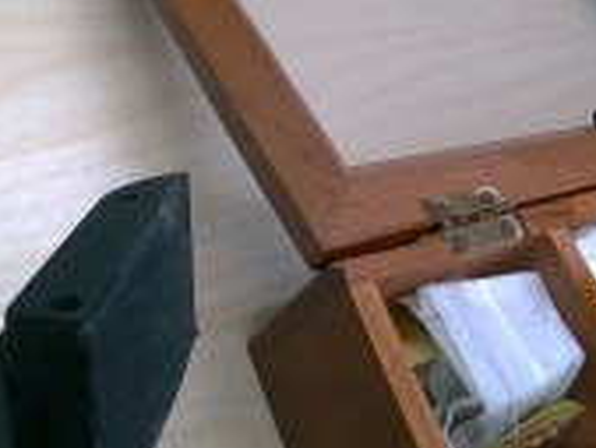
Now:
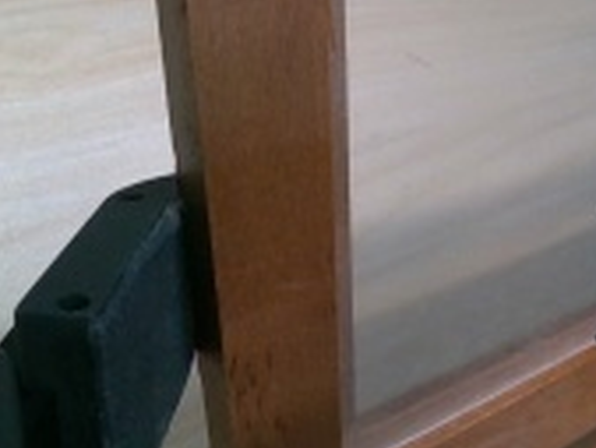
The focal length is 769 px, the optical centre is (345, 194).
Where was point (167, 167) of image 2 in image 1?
hidden
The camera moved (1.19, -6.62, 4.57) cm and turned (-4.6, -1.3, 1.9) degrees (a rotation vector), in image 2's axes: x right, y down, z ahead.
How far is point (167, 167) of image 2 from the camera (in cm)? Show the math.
Match in image 1: hidden, so can't triangulate
Estimated depth ≈ 19.6 cm
